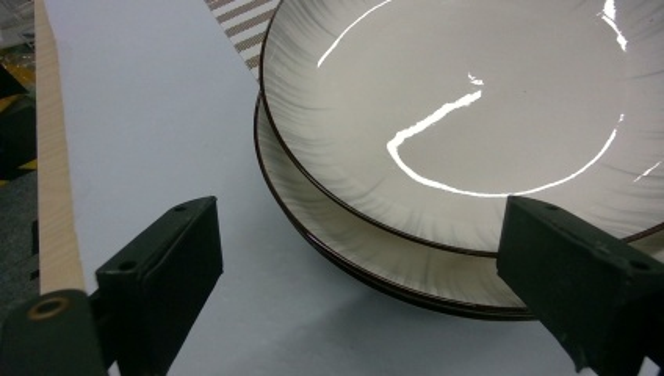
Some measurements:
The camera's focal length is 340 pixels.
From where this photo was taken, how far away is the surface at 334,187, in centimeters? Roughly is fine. The camera is 15 cm from the surface at 334,187.
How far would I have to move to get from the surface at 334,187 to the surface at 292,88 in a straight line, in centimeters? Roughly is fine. Best guess: 5 cm.
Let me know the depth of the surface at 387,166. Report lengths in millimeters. Its depth is about 159 mm.
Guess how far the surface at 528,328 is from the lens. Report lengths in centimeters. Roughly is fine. Roughly 13 cm.
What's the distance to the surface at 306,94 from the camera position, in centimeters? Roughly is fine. It's 17 cm away.
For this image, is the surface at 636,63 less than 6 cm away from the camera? no
